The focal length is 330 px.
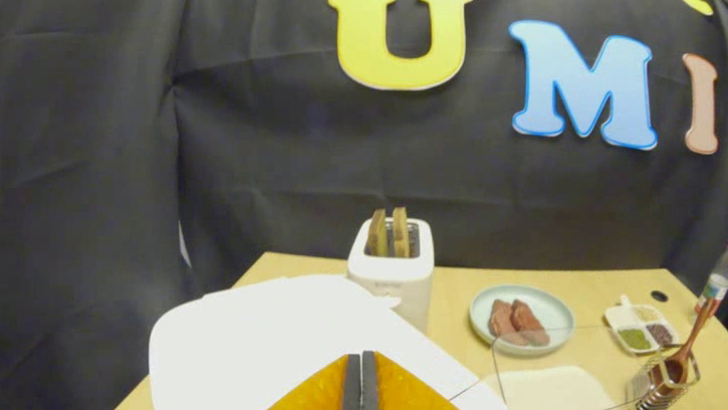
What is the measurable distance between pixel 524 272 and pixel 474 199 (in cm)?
26.0

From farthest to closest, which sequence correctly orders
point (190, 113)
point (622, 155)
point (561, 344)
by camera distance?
1. point (190, 113)
2. point (622, 155)
3. point (561, 344)

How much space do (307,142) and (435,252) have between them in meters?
0.432

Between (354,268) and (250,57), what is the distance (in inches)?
24.87

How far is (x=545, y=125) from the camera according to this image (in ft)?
1.961

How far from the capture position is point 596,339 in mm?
386

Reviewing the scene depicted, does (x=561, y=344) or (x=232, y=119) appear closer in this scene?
(x=561, y=344)

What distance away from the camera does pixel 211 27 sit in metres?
0.684

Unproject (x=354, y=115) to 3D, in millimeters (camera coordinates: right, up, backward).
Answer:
(-19, 229, -693)

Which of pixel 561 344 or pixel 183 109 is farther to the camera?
pixel 183 109

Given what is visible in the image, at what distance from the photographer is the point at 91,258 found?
562 mm

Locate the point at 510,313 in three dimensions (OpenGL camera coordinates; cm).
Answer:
(29.0, -23.8, -55.2)

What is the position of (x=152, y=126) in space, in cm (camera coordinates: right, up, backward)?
(-57.8, 25.3, -72.0)

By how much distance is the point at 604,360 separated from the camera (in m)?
0.348

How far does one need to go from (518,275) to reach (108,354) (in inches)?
43.01

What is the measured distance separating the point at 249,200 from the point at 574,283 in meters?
0.882

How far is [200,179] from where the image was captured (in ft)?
2.774

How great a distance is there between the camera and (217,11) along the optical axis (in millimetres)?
665

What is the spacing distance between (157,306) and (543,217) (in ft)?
3.496

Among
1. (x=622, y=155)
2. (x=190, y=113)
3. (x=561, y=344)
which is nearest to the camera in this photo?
(x=561, y=344)

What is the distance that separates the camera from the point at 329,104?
0.696 meters

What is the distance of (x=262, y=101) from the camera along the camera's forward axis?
72.8 centimetres

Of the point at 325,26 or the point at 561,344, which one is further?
the point at 325,26
